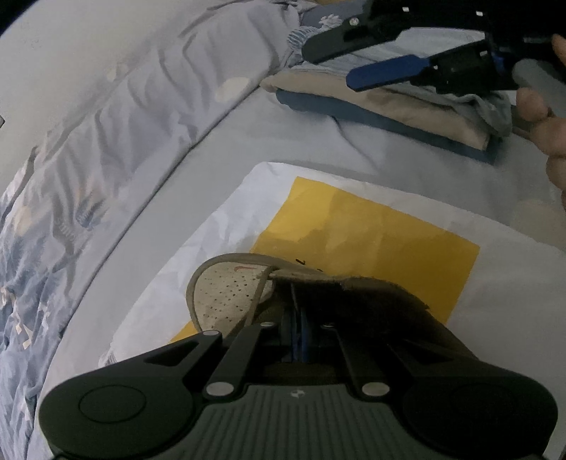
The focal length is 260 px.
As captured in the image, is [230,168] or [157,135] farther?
[157,135]

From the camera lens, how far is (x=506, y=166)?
230 millimetres

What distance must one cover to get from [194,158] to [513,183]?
508 millimetres

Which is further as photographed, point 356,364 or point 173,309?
point 173,309

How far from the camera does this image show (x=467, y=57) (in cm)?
11.0

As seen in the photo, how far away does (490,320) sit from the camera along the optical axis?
0.486ft

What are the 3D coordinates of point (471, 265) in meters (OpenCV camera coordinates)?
(0.129, 0.013, 0.165)

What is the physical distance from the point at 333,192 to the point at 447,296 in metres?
0.140

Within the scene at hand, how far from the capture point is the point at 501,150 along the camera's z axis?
0.788ft

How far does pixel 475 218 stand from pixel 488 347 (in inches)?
3.93

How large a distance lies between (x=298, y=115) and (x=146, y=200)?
31.3 cm

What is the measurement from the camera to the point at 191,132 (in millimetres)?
503

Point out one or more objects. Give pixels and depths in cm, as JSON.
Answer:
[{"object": "pale bed sheet", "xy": [318, 142], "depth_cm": 34.6}, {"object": "yellow panel", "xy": [371, 240], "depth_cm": 21.5}]

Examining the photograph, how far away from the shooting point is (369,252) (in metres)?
0.214

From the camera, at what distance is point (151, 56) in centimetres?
57.7

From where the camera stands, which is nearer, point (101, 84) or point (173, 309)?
point (173, 309)

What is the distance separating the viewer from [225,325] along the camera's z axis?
180 millimetres

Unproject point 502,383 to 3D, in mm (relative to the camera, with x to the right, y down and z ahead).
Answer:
(57, 37, 49)
